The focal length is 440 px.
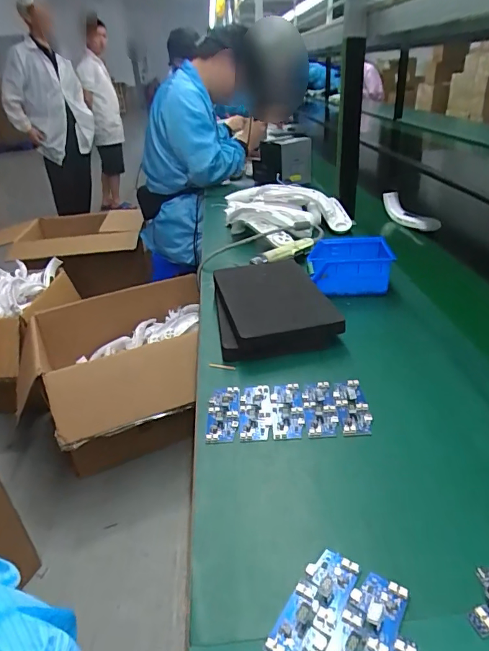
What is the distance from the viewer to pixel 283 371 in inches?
23.35

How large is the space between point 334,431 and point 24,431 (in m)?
1.43

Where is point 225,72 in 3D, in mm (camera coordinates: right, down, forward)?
(-62, -833, 1440)

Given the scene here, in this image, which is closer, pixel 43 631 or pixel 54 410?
pixel 43 631

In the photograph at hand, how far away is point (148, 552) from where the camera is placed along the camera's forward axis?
3.836 ft

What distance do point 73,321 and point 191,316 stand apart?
48.8 cm

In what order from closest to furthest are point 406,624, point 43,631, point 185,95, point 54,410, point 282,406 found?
1. point 43,631
2. point 406,624
3. point 282,406
4. point 54,410
5. point 185,95

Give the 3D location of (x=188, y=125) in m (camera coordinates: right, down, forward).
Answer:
(-0.189, -0.681, 1.489)

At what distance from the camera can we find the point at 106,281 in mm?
1922

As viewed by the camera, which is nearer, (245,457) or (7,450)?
(245,457)

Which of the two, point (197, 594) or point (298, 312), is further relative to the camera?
point (298, 312)

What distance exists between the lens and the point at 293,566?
1.191 feet

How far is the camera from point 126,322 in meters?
1.72

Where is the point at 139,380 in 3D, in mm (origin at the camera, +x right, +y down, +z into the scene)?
(-306, 160, 1272)

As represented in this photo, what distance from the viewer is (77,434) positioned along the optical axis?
1.19 metres

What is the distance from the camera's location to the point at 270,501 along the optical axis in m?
0.42

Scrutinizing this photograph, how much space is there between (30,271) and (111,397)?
91.4 centimetres

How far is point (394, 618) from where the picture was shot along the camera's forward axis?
0.32 meters

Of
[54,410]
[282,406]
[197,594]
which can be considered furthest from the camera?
[54,410]

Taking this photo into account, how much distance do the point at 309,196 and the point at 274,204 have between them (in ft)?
0.33

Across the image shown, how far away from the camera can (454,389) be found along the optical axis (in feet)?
1.66

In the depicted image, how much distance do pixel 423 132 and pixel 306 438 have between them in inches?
102.29

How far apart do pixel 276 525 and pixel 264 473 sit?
60mm
